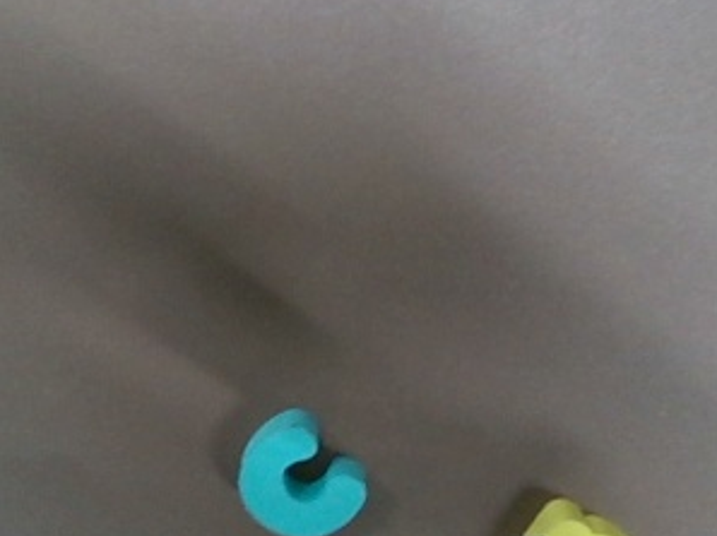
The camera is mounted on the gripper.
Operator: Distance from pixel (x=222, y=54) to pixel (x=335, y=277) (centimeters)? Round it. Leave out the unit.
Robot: 5
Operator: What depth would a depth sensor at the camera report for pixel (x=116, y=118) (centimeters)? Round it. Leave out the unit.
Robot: 17
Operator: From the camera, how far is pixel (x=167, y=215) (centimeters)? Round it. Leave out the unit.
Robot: 18
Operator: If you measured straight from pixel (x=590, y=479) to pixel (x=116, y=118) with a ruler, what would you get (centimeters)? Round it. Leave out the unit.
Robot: 12
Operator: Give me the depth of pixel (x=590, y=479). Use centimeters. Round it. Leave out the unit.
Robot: 20
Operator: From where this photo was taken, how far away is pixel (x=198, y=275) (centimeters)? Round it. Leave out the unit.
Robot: 18
